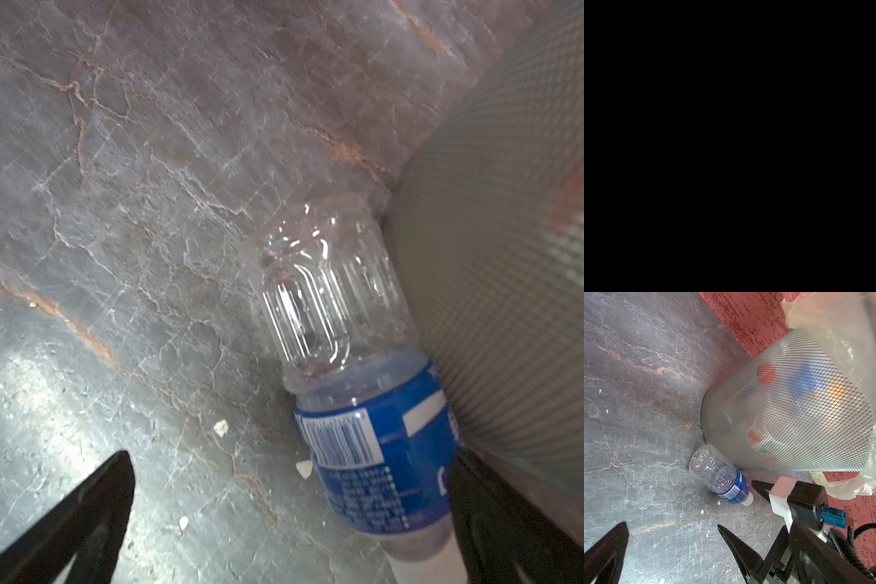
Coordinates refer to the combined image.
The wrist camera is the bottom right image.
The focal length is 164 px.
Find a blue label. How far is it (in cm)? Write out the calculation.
Location: (737, 488)
Endpoints: (727, 501), (745, 477)
Apparent span = √((745 − 727)² + (501 − 477)²) = 30 px
Physical span ≈ 5.7 cm
Depth = focal length × physical span / apparent span = 164 × 5.7 / 30 = 31.2 cm
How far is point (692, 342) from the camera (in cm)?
39.0
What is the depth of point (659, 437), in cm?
28.9
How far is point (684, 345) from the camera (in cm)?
36.9
